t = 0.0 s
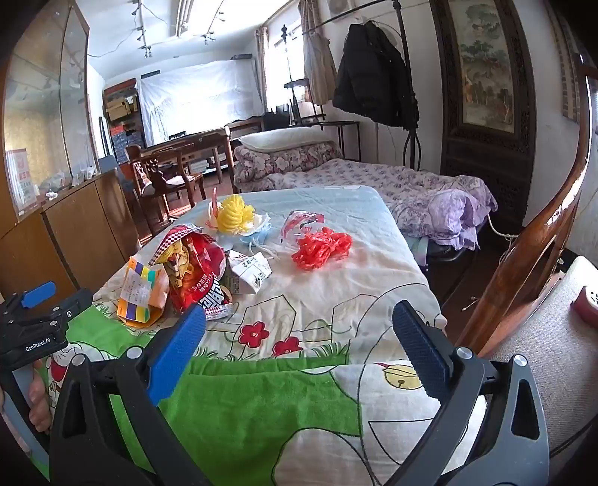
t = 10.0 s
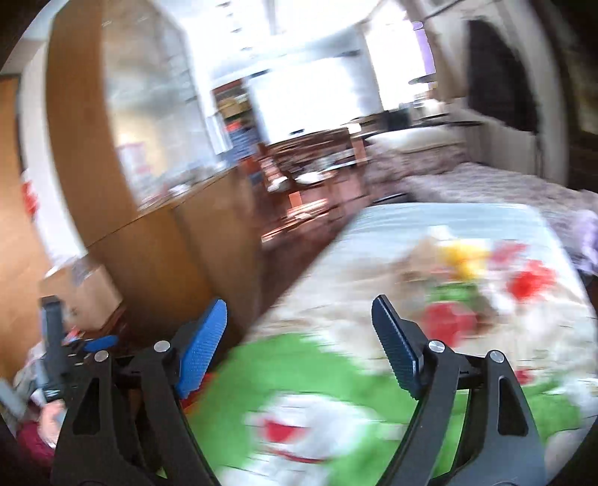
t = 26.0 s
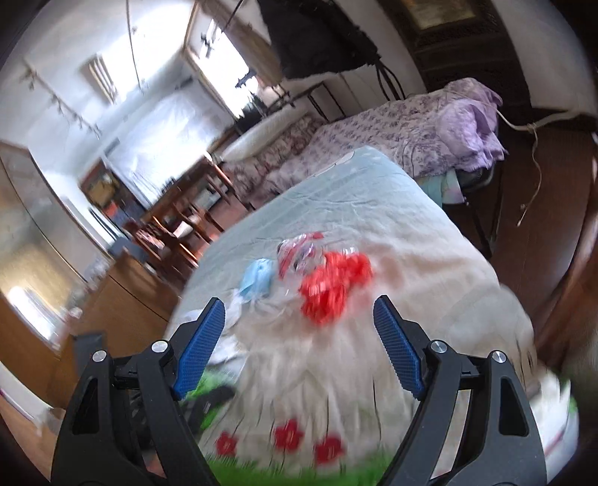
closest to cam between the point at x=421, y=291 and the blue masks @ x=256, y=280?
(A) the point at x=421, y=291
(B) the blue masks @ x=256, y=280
(A) the point at x=421, y=291
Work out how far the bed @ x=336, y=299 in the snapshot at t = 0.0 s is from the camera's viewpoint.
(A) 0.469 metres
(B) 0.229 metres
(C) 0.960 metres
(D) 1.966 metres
(B) 0.229 metres
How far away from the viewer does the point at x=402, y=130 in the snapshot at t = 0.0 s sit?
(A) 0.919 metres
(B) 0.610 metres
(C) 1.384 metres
(C) 1.384 metres
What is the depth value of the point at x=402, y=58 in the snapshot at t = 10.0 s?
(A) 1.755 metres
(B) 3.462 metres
(A) 1.755 metres
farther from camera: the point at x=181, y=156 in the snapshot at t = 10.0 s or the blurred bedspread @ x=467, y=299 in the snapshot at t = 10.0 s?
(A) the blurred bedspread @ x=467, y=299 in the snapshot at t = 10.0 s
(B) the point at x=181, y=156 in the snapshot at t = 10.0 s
(B) the point at x=181, y=156 in the snapshot at t = 10.0 s
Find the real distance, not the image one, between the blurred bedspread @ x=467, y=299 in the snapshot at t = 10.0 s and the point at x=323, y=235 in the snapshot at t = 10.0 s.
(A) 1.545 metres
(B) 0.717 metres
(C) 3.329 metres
(A) 1.545 metres
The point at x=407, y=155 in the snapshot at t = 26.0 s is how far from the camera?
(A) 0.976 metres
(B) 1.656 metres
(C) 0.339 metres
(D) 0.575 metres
(D) 0.575 metres
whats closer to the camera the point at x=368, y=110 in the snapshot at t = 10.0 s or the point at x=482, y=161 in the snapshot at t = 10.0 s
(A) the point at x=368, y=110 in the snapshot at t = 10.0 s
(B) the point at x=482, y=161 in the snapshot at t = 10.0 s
(B) the point at x=482, y=161 in the snapshot at t = 10.0 s
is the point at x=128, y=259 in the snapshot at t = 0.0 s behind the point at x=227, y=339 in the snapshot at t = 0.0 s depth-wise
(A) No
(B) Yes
(B) Yes
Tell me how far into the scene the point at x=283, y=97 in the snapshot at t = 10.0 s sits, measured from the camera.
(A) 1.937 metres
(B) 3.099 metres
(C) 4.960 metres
(B) 3.099 metres
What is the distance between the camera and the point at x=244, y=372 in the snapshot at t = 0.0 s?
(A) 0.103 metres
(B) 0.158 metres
(B) 0.158 metres
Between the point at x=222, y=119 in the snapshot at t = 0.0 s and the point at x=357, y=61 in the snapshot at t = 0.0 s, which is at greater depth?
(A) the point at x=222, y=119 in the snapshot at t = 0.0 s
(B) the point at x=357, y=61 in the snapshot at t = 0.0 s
(A) the point at x=222, y=119 in the snapshot at t = 0.0 s
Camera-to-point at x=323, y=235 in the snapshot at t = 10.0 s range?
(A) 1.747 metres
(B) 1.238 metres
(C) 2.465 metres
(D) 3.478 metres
(A) 1.747 metres
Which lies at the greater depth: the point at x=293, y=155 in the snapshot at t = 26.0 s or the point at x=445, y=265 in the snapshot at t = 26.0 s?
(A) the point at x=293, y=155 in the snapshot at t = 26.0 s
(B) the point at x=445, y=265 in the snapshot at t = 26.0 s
(A) the point at x=293, y=155 in the snapshot at t = 26.0 s
